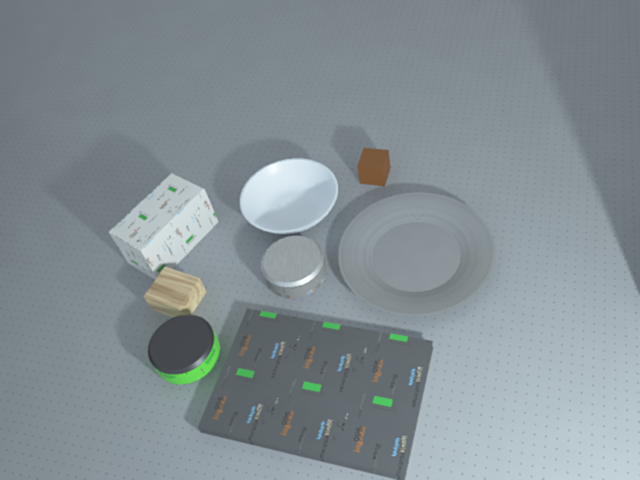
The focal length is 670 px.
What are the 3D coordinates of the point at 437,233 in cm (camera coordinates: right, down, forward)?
(16.0, -0.9, 90.5)

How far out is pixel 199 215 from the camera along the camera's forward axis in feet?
3.101

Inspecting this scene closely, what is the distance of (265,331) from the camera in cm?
83.7

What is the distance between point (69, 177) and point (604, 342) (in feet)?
2.774

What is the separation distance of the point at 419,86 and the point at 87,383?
2.262 ft

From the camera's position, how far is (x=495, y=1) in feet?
4.026

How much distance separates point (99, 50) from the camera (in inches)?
52.43

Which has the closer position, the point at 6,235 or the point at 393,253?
the point at 393,253

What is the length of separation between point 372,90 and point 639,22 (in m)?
0.467

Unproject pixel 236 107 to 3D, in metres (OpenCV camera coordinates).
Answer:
(-0.144, -0.229, 1.150)

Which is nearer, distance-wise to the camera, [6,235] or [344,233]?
[344,233]

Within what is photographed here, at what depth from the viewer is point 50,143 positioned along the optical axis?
1168 millimetres

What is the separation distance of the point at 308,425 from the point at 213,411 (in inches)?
4.56

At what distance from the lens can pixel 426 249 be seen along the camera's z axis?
2.924 feet

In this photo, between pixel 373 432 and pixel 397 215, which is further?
pixel 397 215

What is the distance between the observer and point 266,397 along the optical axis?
0.779 m

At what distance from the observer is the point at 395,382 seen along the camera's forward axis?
0.766m
